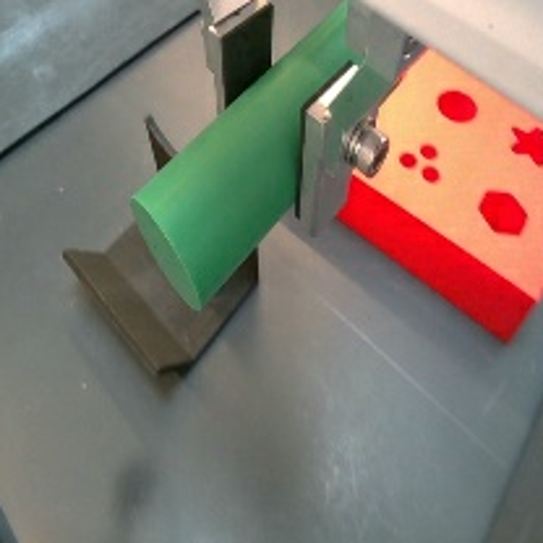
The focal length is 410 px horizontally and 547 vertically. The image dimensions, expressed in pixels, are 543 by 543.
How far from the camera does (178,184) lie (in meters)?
0.121

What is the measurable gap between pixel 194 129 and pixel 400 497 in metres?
0.326

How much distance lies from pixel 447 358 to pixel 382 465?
0.274ft

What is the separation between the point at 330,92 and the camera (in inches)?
4.53

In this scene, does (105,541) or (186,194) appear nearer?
(186,194)

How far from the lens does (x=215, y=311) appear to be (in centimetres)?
32.9

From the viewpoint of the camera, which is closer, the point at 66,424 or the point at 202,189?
the point at 202,189

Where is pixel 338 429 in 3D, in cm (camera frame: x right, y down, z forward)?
(4.7, 8.4, 29.4)

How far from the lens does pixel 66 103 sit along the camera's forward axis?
0.447 meters

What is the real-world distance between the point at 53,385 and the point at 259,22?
0.899 ft

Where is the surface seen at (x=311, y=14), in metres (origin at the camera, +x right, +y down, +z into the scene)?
(0.053, -0.255, 0.526)

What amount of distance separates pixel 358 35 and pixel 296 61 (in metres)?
0.041

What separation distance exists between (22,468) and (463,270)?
338mm

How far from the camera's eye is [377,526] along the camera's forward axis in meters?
0.267

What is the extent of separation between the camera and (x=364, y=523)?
0.880 ft

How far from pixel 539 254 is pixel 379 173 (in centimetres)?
12.2

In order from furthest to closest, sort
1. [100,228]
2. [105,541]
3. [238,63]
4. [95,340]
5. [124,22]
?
[124,22] → [100,228] → [95,340] → [105,541] → [238,63]

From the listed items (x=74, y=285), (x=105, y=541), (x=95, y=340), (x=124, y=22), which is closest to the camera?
(x=105, y=541)

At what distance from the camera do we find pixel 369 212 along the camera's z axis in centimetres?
34.4

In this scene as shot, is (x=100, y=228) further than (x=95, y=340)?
Yes

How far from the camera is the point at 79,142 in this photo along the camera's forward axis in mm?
430

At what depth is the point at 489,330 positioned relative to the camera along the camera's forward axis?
32.3cm

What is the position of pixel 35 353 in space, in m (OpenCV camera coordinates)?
(-0.190, 0.050, 0.324)
